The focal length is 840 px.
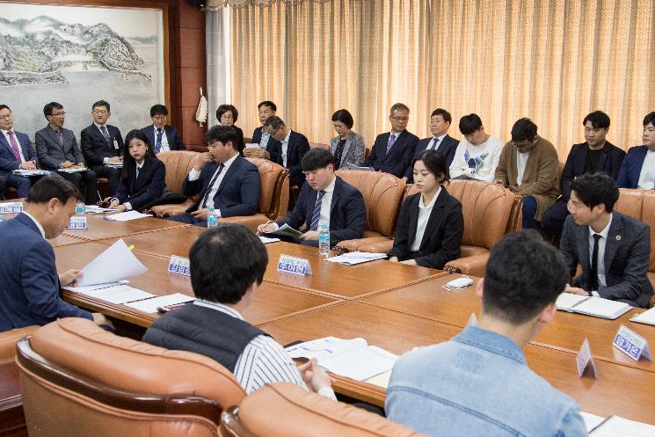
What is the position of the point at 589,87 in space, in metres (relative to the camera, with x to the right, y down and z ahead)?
(2.39, -1.19, 7.81)

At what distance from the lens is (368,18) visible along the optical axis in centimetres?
936

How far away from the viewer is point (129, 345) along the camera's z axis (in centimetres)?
184

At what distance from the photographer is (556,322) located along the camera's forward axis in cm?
316

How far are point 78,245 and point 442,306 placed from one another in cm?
225

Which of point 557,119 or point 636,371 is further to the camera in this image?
point 557,119

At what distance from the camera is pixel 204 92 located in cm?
1127

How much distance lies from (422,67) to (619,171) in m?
3.02

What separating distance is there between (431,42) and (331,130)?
1.68m

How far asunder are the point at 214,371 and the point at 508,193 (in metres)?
3.69

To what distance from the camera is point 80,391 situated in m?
1.82

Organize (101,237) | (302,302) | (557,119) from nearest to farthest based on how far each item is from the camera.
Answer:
(302,302) < (101,237) < (557,119)

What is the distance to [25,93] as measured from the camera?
32.2 ft

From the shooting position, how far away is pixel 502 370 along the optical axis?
5.40 feet

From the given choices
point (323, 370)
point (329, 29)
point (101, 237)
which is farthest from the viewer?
point (329, 29)

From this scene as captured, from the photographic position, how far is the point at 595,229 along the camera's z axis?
3.95 metres

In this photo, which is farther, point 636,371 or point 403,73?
point 403,73

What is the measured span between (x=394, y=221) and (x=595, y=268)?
181 centimetres

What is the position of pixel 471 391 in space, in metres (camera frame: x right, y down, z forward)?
(0.28, 0.34, 1.65)

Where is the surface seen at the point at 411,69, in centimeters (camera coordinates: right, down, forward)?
(89, -159, 911)

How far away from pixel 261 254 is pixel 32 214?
1.52m

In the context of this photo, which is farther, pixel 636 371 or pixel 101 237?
pixel 101 237

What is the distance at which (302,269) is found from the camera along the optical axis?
3965 mm
